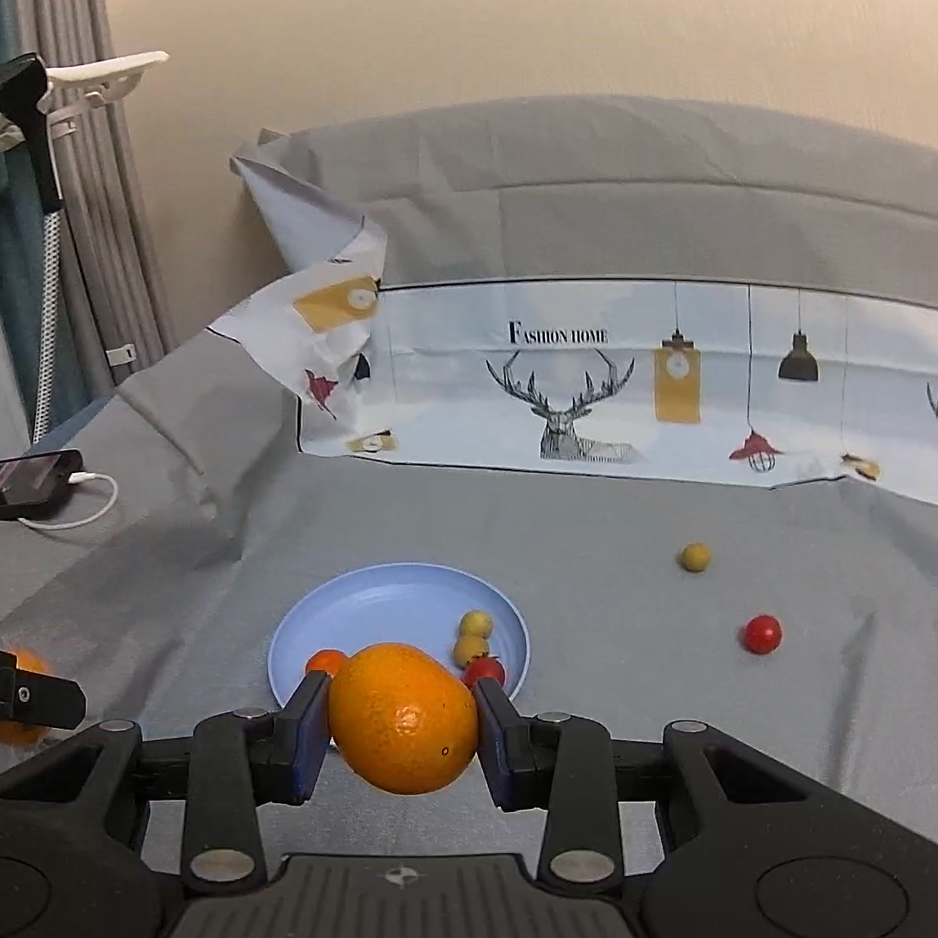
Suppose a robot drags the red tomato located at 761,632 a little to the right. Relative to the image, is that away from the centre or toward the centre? away from the centre
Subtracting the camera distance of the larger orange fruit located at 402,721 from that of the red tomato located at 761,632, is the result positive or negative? positive
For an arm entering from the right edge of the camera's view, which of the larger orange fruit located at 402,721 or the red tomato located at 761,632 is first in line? the red tomato
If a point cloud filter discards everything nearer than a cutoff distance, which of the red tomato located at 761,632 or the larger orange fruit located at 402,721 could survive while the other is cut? the red tomato
